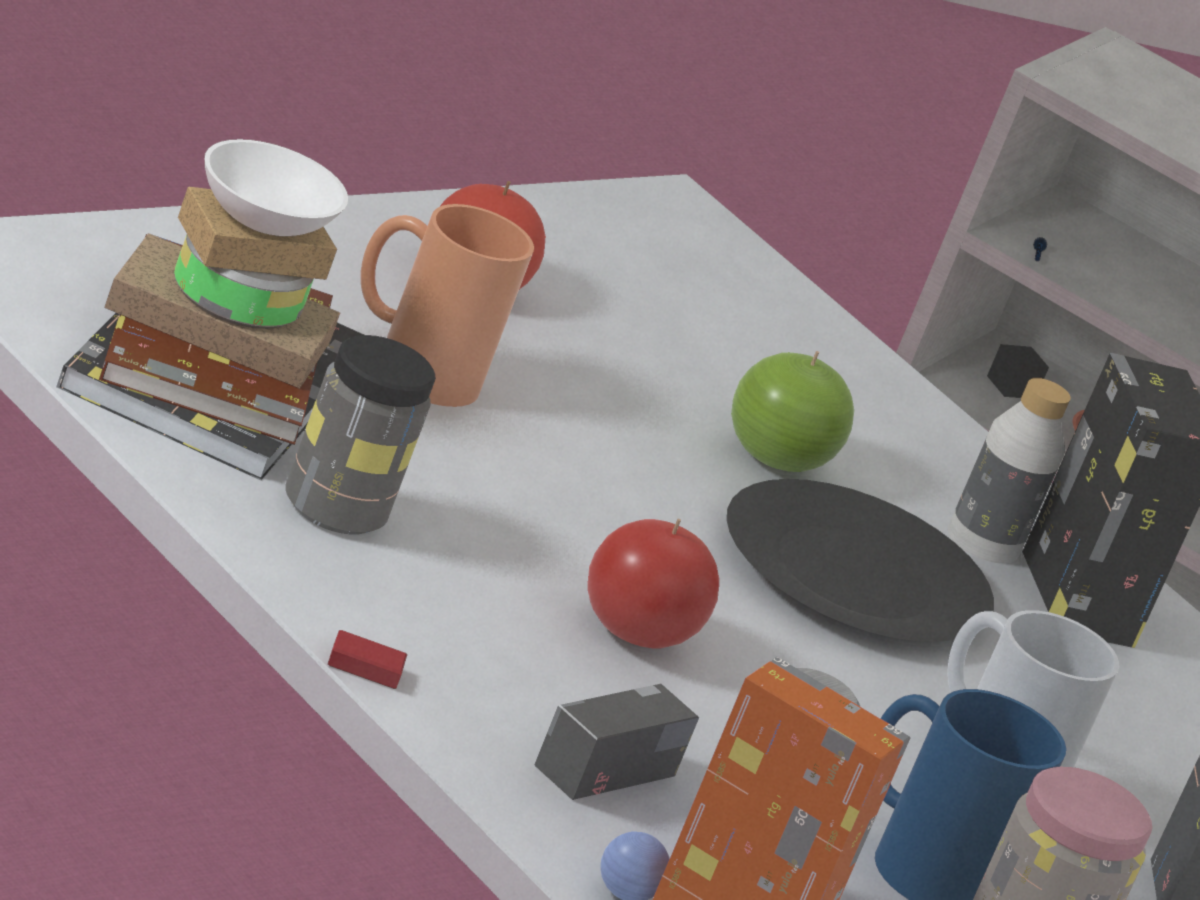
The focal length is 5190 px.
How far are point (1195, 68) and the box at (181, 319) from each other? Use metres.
Approximately 3.61 m

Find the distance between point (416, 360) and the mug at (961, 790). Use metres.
Approximately 0.44 m

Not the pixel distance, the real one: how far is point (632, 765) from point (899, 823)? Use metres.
Approximately 0.16 m

